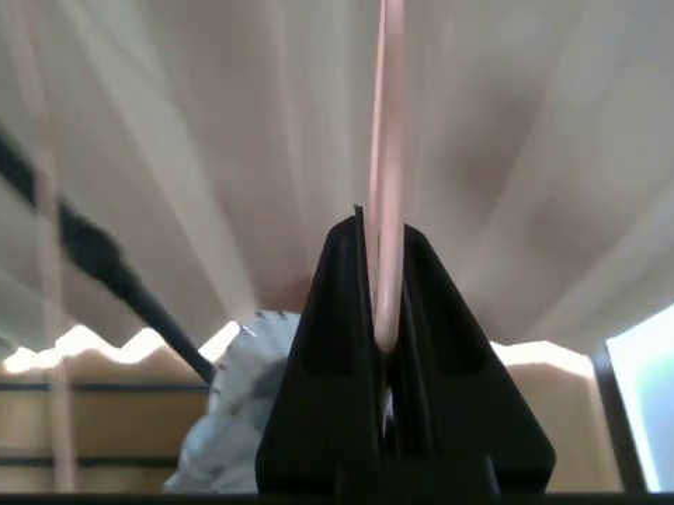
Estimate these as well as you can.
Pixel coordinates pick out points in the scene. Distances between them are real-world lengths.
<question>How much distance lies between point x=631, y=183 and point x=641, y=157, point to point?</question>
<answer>Roughly 4.4 cm.</answer>
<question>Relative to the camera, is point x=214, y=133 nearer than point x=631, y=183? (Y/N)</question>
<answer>Y</answer>
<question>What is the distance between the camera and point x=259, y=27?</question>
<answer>It's roughly 38.0 cm from the lens.</answer>
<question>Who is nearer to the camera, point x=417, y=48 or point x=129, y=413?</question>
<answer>Looks like point x=417, y=48.</answer>
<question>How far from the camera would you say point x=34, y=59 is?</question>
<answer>That's 39.6 cm.</answer>
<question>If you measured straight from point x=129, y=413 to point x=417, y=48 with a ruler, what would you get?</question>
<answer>About 92.9 cm, straight-line.</answer>
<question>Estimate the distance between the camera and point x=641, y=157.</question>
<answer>Roughly 53.9 cm from the viewpoint.</answer>
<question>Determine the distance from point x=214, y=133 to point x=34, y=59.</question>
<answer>Roughly 16.6 cm.</answer>
